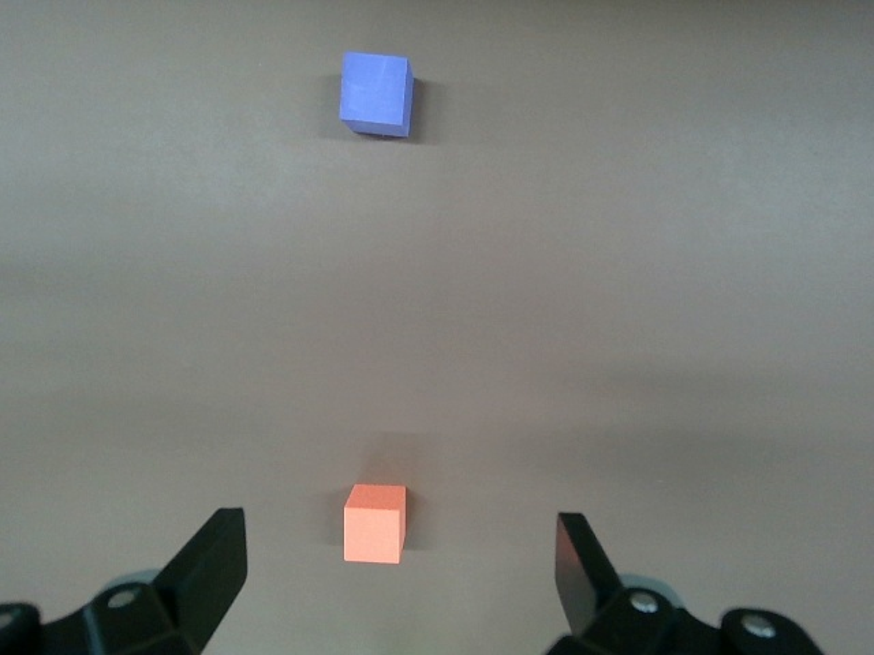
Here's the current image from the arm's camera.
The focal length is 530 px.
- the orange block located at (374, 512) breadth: 64 mm
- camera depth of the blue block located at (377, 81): 485 mm
